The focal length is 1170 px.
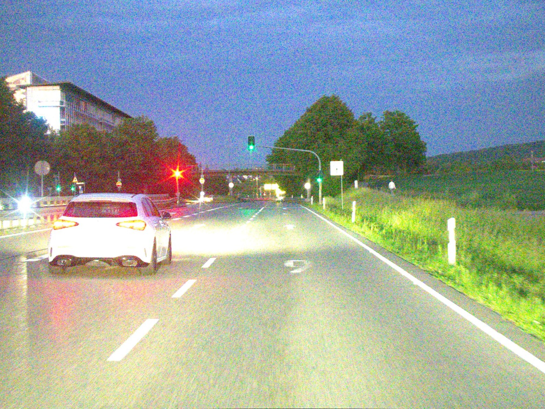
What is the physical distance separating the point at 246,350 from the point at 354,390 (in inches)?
86.3

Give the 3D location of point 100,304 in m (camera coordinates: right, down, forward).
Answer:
(-2.26, 1.31, 15.41)

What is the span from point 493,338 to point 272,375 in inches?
122

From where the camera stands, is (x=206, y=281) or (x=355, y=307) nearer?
(x=355, y=307)

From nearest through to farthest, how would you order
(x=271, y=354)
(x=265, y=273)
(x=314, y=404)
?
(x=314, y=404)
(x=271, y=354)
(x=265, y=273)

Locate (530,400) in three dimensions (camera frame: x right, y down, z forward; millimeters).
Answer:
(1870, 1413, 8431)

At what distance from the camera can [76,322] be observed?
13200mm

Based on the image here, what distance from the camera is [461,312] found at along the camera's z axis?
14438 millimetres

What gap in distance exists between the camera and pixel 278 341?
11.6 meters

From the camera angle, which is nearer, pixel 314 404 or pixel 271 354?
pixel 314 404

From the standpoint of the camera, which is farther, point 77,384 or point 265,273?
point 265,273

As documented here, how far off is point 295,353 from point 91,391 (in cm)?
257

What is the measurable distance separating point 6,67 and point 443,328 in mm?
67766

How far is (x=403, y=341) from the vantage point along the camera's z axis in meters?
11.7

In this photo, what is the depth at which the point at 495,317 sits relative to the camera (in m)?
14.1

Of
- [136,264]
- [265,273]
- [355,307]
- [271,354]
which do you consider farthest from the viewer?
[265,273]

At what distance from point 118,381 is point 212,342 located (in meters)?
2.38

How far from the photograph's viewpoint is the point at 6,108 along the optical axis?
74.7 metres

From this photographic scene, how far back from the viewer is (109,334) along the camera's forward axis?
12.2 meters

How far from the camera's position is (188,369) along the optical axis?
984 cm

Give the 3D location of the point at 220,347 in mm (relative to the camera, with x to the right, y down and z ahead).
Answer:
(-495, 1361, 11190)

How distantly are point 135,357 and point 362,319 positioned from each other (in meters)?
3.87

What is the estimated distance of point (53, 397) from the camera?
847cm
